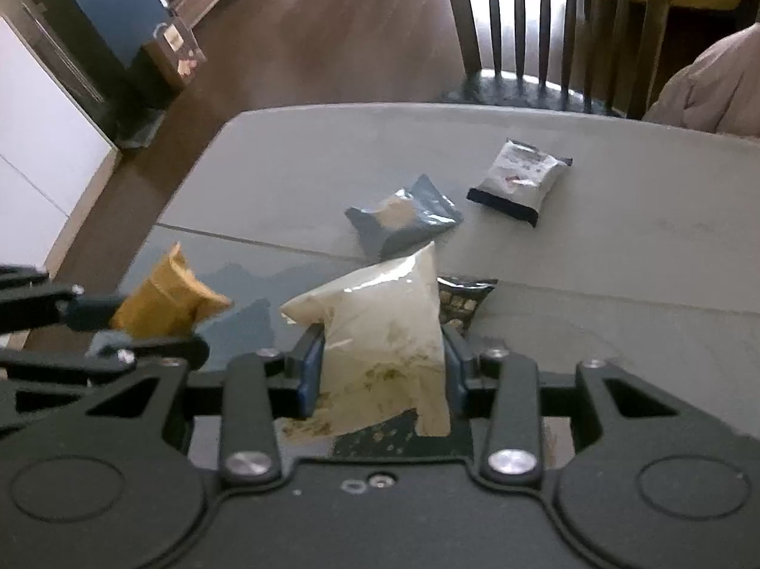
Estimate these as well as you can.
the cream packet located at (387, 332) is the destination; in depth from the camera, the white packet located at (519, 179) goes closer
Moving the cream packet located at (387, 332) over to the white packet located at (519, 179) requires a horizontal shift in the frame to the right.
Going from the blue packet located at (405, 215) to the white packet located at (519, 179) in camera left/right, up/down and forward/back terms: 3.8 in right, 1.2 in up and 0.6 in back.
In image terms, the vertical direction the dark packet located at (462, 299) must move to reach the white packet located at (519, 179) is up.
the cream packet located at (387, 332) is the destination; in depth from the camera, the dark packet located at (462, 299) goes closer
